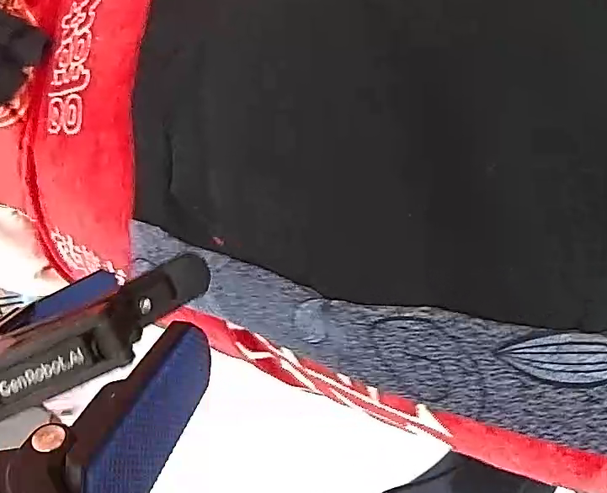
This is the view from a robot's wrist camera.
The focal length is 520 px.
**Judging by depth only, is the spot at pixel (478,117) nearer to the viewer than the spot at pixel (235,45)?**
Yes.

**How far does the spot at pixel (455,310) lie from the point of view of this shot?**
17.7cm.

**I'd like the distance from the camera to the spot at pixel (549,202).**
13.9cm.

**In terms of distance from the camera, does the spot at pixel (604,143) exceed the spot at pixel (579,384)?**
No.

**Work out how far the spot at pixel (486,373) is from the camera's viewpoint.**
17.6cm.

